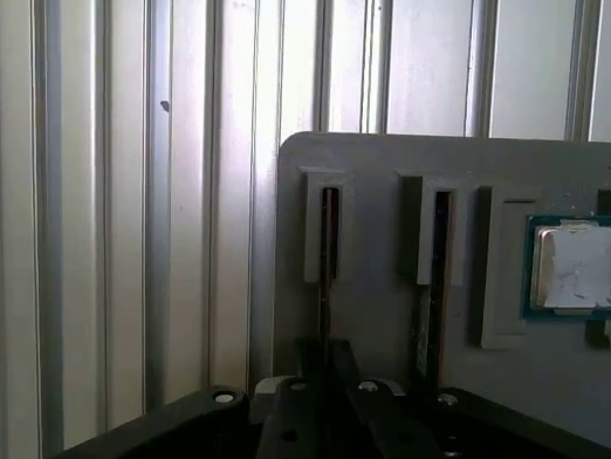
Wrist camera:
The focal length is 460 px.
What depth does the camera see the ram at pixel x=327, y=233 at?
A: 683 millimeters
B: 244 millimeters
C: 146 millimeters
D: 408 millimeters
C
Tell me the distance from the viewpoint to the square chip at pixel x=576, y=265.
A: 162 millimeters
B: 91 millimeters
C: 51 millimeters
A
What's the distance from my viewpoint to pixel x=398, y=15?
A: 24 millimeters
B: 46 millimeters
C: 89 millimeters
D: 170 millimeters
D
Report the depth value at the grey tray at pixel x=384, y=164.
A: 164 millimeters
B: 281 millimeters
A
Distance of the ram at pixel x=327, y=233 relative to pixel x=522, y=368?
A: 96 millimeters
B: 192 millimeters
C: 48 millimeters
A
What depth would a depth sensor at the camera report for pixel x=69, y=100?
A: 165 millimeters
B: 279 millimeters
A
